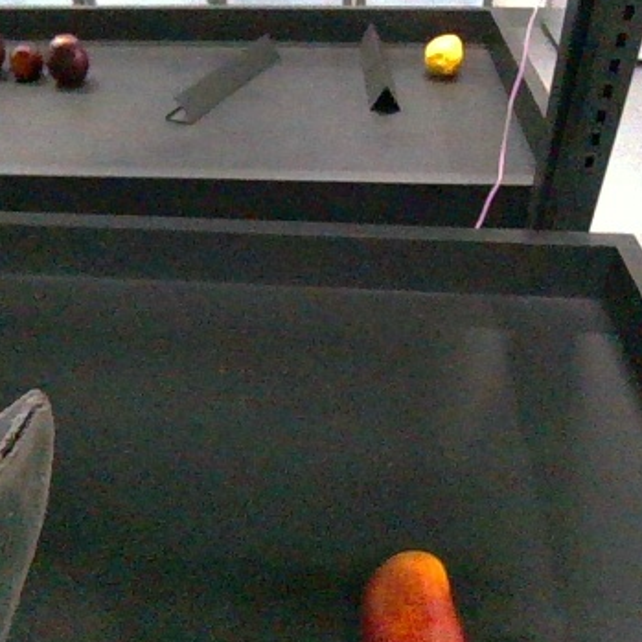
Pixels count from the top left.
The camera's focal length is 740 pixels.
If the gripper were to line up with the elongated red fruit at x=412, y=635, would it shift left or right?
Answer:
right
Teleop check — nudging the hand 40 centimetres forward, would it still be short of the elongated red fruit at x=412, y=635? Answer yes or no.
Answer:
no
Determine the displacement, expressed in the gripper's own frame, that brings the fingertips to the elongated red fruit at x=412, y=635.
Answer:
right by 6.4 centimetres; down by 35.1 centimetres; forward by 19.4 centimetres
